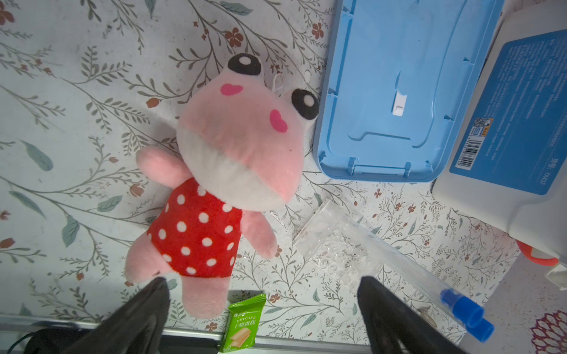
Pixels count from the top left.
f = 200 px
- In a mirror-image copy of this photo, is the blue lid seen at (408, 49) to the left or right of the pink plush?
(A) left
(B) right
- A
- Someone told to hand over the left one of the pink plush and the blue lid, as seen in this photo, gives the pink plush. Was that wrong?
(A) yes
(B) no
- B
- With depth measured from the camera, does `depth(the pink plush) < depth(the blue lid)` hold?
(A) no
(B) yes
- B
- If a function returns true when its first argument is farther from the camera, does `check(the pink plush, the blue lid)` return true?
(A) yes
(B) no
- B
